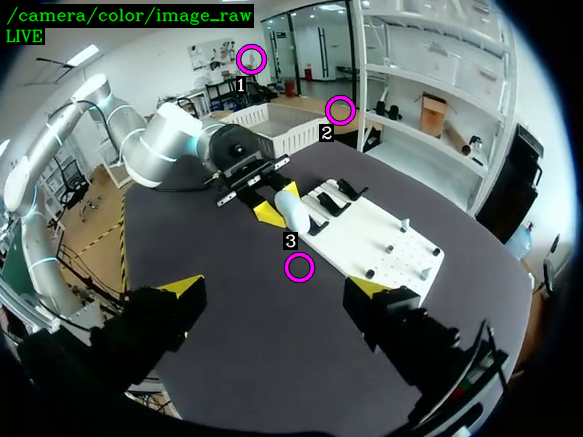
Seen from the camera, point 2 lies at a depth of 305.1 centimeters.
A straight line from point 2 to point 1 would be 278.8 centimeters long.
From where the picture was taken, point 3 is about 29.3 centimeters away.
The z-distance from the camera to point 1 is 371.2 centimeters.
